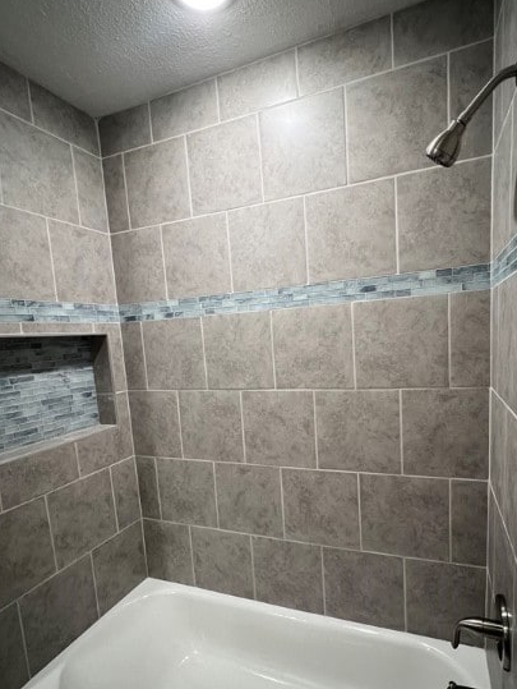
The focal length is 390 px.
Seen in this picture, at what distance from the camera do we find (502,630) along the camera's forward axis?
2.79ft

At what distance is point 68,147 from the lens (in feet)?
5.45

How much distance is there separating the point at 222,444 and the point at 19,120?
1.36 m

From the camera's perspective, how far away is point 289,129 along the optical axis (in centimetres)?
146

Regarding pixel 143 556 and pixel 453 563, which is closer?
pixel 453 563

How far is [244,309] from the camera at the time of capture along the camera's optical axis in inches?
60.7

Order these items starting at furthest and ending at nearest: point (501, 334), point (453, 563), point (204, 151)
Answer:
point (204, 151) > point (453, 563) > point (501, 334)

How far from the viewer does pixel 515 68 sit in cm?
88

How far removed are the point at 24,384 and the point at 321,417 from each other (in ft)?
3.60

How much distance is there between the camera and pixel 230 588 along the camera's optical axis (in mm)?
1611

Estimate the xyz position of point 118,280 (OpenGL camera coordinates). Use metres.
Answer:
(-0.61, 0.26, -1.79)

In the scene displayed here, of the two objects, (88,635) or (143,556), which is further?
(143,556)

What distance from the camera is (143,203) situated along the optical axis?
67.9 inches

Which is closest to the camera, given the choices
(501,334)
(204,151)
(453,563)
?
(501,334)

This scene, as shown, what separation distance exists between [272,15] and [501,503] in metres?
1.57

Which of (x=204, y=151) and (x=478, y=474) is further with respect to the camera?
(x=204, y=151)

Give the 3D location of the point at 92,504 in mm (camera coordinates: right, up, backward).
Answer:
(-672, -657, -1549)

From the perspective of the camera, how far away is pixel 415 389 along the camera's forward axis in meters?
1.29

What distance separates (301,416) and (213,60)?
4.20 ft

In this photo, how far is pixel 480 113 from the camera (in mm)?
1220

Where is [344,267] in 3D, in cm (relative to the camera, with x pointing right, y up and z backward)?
(30, 25, -138)

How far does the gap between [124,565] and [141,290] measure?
1214mm

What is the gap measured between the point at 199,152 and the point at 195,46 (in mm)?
305
